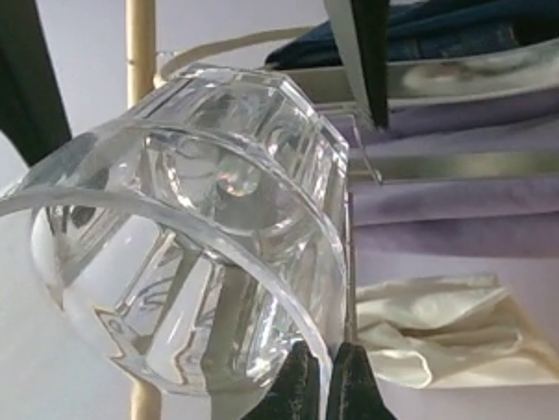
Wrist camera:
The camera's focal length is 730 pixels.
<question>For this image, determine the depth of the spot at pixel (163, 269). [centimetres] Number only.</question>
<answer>18.1</answer>
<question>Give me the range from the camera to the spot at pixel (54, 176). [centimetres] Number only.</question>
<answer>13.4</answer>
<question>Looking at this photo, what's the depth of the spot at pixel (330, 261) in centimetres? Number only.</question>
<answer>14.8</answer>
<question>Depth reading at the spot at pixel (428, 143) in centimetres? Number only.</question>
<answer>66.1</answer>
